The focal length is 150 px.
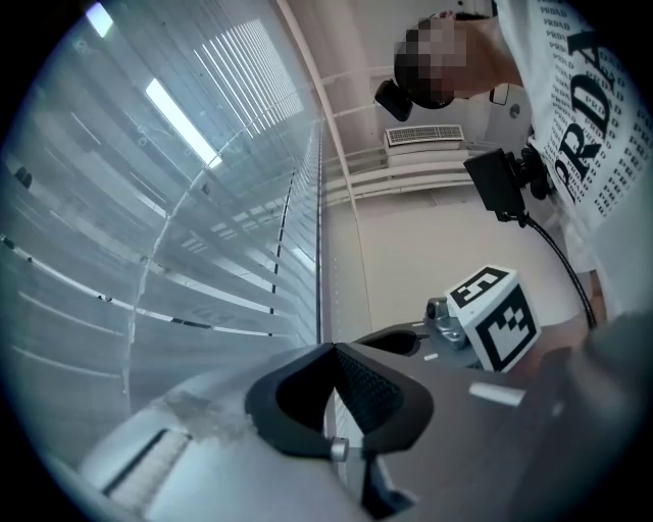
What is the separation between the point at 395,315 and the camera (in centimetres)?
133.9

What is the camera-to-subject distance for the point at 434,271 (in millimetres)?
1372

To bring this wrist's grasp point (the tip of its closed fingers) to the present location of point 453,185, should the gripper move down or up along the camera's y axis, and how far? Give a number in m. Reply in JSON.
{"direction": "up", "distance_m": 0.923}

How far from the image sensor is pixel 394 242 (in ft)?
5.242

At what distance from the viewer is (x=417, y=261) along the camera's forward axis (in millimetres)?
1452

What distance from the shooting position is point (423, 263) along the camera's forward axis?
1.428 meters

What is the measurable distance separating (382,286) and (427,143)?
1.534 meters

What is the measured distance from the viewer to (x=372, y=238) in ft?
5.529

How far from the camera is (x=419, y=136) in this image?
3.641 ft

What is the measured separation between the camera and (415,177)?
1.361 metres

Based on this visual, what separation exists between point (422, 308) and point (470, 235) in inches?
40.91

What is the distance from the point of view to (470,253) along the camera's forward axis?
1.311 metres

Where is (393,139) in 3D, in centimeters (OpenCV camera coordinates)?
(60.6, -116.3, 117.1)

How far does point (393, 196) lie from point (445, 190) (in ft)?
2.415

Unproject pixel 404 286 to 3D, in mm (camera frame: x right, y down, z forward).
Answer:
(734, 250, 1407)

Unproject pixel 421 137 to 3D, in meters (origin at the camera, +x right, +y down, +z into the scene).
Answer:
(0.894, -1.206, 1.113)

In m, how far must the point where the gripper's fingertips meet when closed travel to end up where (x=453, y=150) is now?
2.083

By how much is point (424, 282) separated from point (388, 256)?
1.502ft

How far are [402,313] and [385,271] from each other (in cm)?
44.4

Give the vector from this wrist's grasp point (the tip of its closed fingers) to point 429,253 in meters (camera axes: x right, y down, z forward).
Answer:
(1.033, -0.139, 1.336)

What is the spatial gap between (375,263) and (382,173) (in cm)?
90.0
